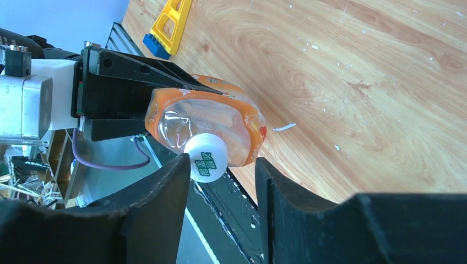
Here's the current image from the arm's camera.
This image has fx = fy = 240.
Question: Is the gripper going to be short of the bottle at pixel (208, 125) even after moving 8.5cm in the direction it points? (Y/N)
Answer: N

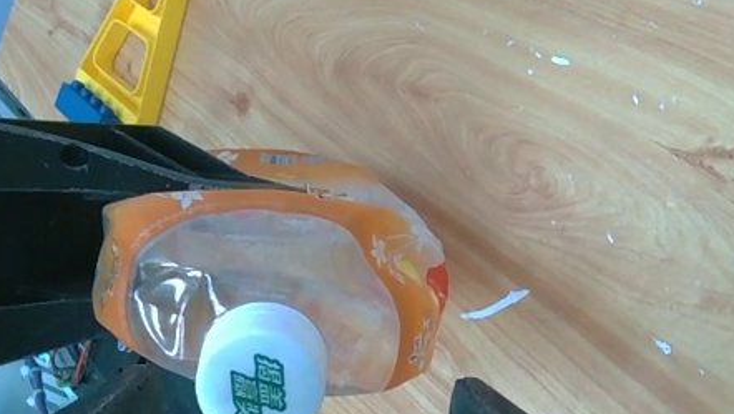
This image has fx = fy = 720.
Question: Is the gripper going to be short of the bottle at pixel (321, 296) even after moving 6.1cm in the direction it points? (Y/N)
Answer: N

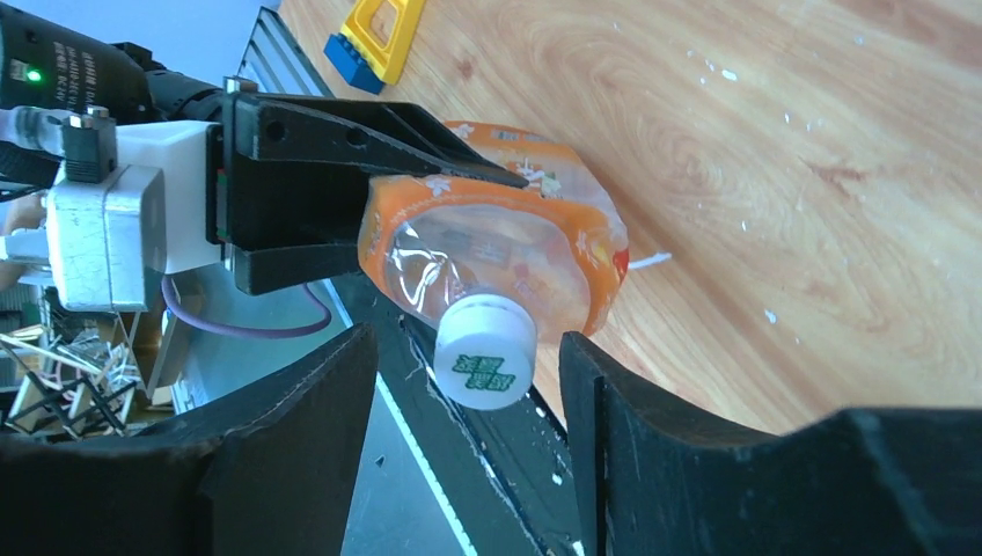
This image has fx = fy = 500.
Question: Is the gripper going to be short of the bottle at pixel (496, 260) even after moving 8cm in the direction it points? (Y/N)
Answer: N

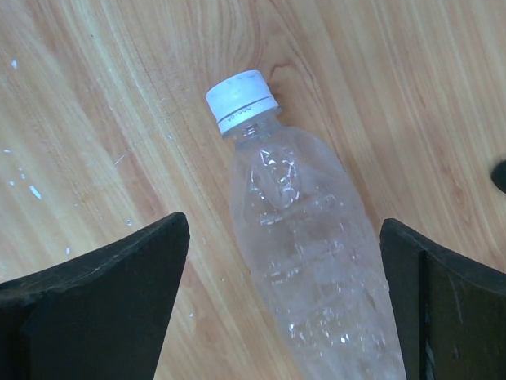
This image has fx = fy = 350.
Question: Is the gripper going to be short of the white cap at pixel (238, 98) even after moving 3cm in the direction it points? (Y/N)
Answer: Y

